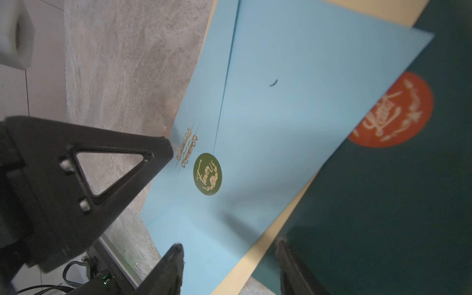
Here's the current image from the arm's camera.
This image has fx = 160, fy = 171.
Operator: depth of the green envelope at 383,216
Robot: 0.077 meters.
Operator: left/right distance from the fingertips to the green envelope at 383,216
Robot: Right by 0.072 meters.
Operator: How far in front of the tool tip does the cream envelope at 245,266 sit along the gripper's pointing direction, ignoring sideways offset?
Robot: 0.013 meters.
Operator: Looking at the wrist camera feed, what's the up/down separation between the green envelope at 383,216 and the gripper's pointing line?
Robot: Up by 0.030 meters.
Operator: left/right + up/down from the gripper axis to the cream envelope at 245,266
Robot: Right by 0.011 meters and down by 0.034 meters.
